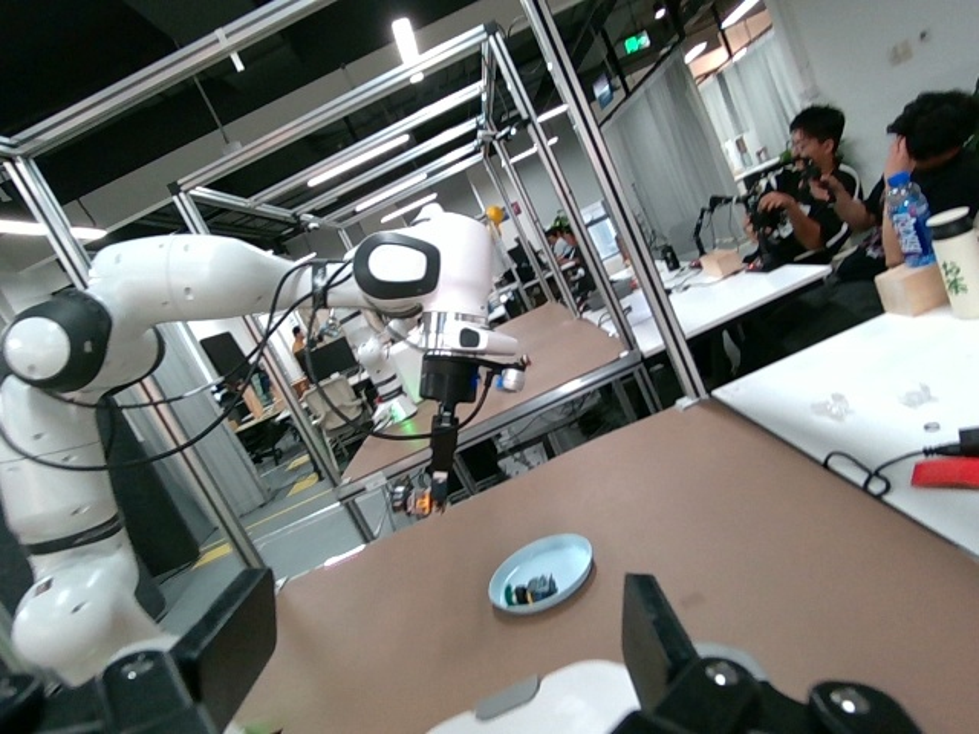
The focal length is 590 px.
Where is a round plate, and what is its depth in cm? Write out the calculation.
Position in the image: (562, 557)
Edges: (490, 600), (591, 550)
Span in the image = √((591 − 490)² + (600 − 550)²) = 113 px
Real span ≈ 18.3 cm
Distance from the camera = focal length × real span / span in the image = 590 × 18.3 / 113 = 95.5 cm
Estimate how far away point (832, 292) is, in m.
2.238
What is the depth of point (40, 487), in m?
0.663
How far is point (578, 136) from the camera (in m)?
1.303
